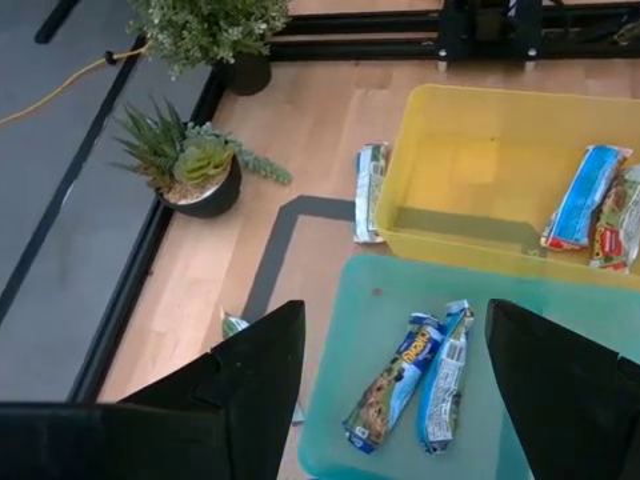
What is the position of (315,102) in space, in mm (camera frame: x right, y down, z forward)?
(-6, -189, 593)

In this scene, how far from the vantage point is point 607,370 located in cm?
6.4

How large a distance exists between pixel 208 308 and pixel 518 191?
1.194 ft

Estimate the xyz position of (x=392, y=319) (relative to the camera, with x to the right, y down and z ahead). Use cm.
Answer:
(7.2, 7.9, 42.5)

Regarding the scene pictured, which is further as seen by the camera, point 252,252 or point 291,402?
point 252,252

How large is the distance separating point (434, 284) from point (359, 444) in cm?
15.7

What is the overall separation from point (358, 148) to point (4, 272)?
1925mm

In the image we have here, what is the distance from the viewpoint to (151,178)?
50.2cm

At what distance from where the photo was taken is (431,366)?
0.379 m

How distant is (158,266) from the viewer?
1.749 feet

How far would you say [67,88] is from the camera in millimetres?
2385

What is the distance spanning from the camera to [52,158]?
84.32 inches

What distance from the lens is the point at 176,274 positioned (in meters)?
0.521

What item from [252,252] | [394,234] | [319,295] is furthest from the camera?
[252,252]

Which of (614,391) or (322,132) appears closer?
(614,391)

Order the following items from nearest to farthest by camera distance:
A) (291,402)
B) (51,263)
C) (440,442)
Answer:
(291,402) < (440,442) < (51,263)

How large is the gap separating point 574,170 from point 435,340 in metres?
0.247

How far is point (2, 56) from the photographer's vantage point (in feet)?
8.870

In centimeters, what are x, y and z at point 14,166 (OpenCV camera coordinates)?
(-150.1, -36.3, 219.0)

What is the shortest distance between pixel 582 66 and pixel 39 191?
2.232 meters

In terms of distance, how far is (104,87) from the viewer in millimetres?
2307

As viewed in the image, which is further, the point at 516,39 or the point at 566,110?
the point at 516,39

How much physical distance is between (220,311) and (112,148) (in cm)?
186.6
